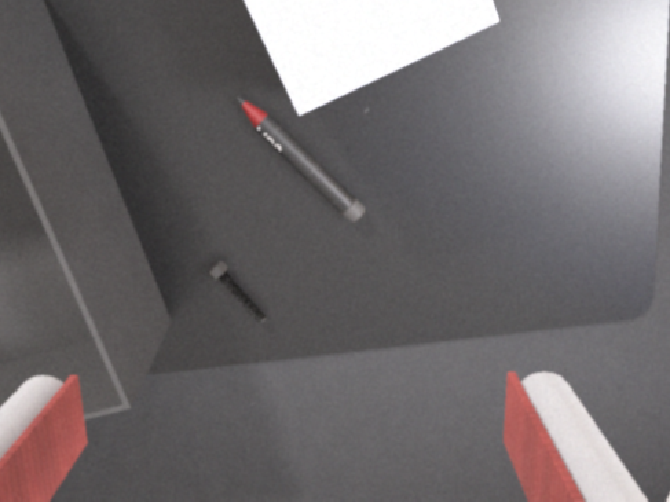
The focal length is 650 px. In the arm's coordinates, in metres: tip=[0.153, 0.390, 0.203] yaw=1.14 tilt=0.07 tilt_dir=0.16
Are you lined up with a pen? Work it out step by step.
Pen: at (303, 162)
Where the gripper would land: (306, 154)
Offset right in the image ≈ -0.001 m
Offset up in the image ≈ -0.004 m
Image right, in the arm's axes = (cos(yaw), sin(yaw)) = (cos(1.14), sin(1.14)) = (0.418, 0.909)
Image up, in the arm's axes = (-sin(yaw), cos(yaw)) = (-0.909, 0.418)
Move = offset right × image right + offset up × image up = -0.001 × (0.418, 0.909) + (-0.004) × (-0.909, 0.418) = (0.003, -0.003) m
New position = tip + move = (0.153, 0.390) + (0.003, -0.003) = (0.156, 0.387) m
Length of the move = √(0.003² + (-0.003)²) = 0.004 m
Lined up (within 0.02 m)? 0.004 < 0.02, so yes
